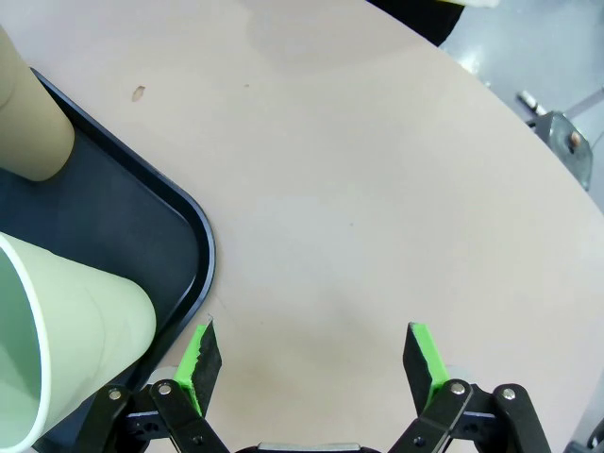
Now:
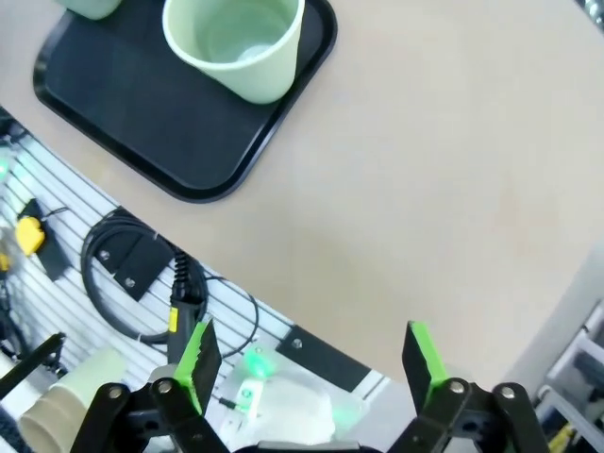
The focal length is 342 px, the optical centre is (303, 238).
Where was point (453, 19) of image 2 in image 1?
[396, 231]
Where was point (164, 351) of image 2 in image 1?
out of view
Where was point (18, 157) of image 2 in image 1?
out of view
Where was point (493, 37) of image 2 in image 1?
[451, 251]
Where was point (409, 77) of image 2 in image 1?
[319, 334]
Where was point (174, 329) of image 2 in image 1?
out of view
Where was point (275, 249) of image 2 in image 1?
out of view
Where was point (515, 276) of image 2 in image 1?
out of view
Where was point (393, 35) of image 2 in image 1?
[301, 268]
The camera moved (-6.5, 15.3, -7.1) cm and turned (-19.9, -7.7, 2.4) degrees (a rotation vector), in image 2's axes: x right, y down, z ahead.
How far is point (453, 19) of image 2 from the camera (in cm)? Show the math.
Match in image 1: (396, 231)
Lens distortion: too large to triangulate
Depth by eye ≈ 30.7 cm
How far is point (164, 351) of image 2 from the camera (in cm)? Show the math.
Match in image 1: out of view, so can't triangulate
Depth by eye ≈ 53.3 cm
